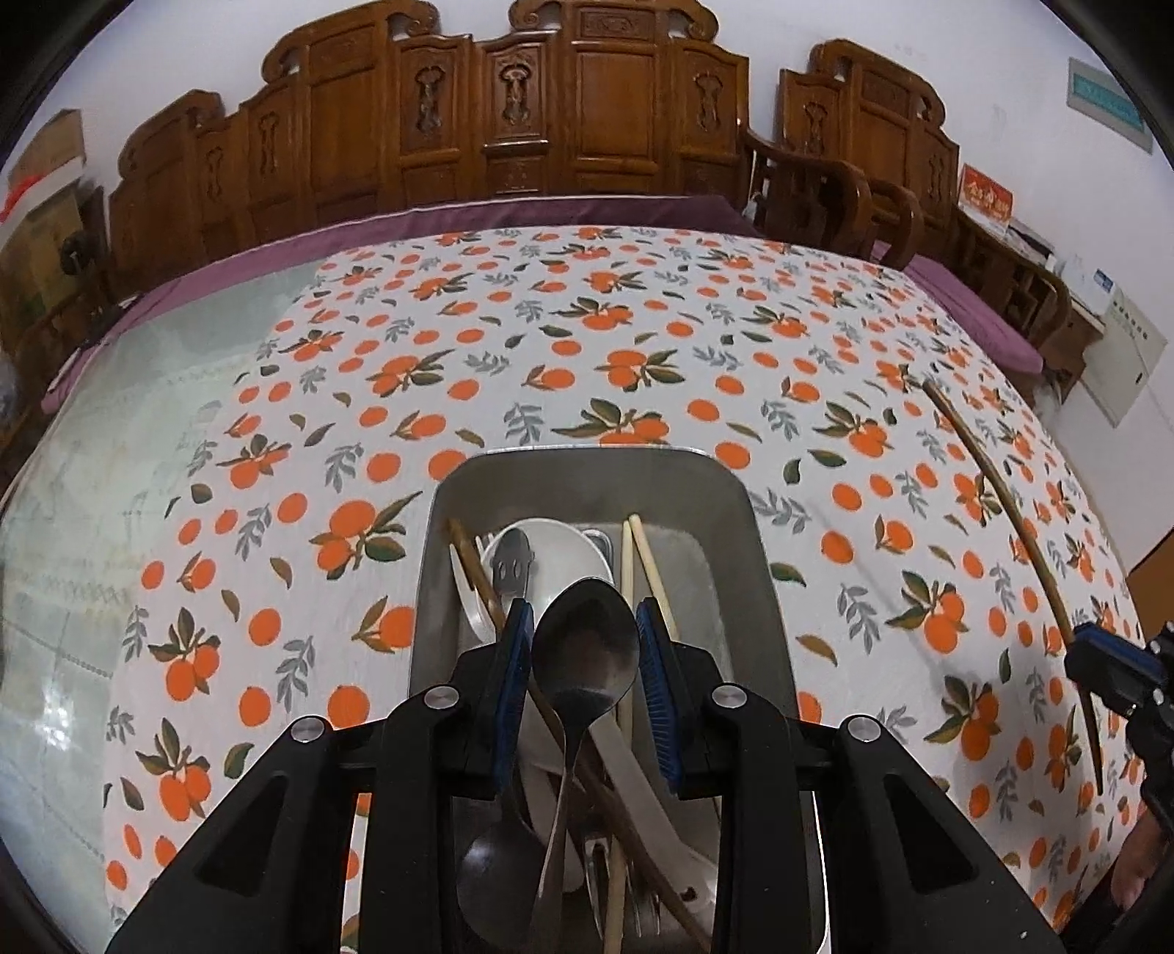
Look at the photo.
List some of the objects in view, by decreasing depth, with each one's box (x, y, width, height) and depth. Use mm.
carved wooden armchair: [742, 128, 180, 141], 680 mm
metal tray: [410, 447, 415, 507], 206 mm
orange print tablecloth: [104, 227, 1036, 693], 194 mm

